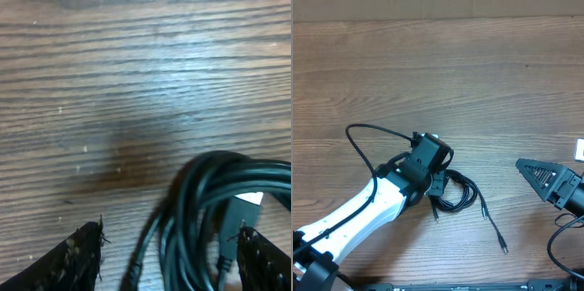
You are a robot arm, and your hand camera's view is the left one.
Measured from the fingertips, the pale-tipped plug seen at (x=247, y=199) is 4.9 cm away.
